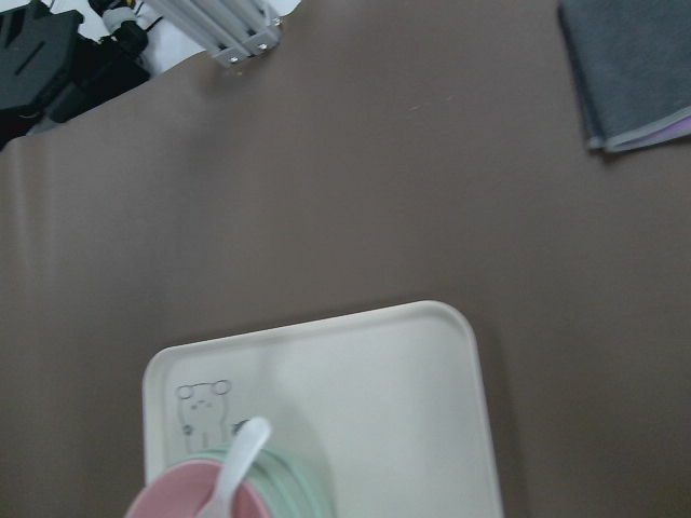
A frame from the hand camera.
the depth at the spot at (330, 270)? [centimeters] No need to be exact. Use a full sentence. Seen from the camera, the spot at (330, 270) lies at a depth of 41 centimeters.
the depth at the spot at (63, 52)? [centimeters] No need to be exact. Use a full sentence. Seen from the camera, the spot at (63, 52) lies at a depth of 59 centimeters.
the depth at the spot at (12, 269)? [centimeters] No need to be exact. Use a full sentence. Seen from the camera, the spot at (12, 269) lies at a depth of 61 centimeters.
